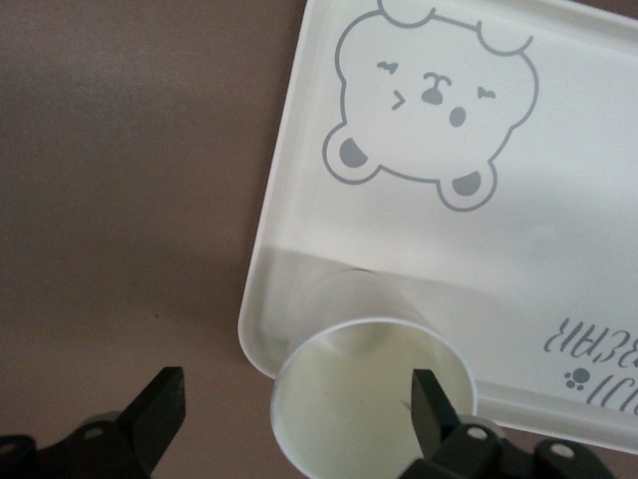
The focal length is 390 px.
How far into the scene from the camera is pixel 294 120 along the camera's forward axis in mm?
193

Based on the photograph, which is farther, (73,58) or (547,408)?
(547,408)

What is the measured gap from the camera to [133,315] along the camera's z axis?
8.82 inches

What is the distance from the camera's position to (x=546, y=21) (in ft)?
0.60

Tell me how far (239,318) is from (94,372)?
0.10m

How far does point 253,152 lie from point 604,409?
0.27m

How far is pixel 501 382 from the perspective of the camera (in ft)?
0.77

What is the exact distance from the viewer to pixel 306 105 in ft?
0.63

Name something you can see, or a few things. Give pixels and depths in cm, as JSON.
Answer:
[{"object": "tray", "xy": [559, 230], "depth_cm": 21.2}, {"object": "bear drawing", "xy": [431, 106], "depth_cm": 19.4}, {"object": "white cup", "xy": [374, 400], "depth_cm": 18.7}]

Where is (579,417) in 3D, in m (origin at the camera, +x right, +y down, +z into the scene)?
(0.163, 0.110, 0.242)

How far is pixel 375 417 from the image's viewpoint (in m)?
0.18

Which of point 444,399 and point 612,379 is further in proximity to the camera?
point 612,379

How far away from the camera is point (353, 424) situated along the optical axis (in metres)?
0.17

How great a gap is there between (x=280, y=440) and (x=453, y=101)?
0.17 metres

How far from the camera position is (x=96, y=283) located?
219mm

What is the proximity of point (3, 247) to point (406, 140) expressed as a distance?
0.23 m

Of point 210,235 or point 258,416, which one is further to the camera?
point 258,416

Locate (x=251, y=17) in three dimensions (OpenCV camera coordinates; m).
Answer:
(-0.034, -0.109, 0.186)
